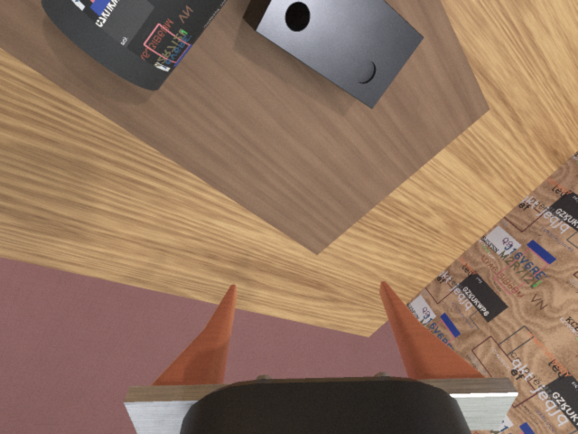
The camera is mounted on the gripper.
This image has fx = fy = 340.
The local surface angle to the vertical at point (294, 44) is 90°.
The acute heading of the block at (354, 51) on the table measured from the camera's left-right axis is 34°.
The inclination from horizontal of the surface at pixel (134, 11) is 1°.
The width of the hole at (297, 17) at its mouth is 0.016 m.
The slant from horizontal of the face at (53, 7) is 52°.
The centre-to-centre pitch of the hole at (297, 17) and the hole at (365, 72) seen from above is 0.062 m.
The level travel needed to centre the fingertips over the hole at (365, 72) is 0.098 m.
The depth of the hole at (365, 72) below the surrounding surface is 0.003 m.
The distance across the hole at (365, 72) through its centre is 0.016 m.
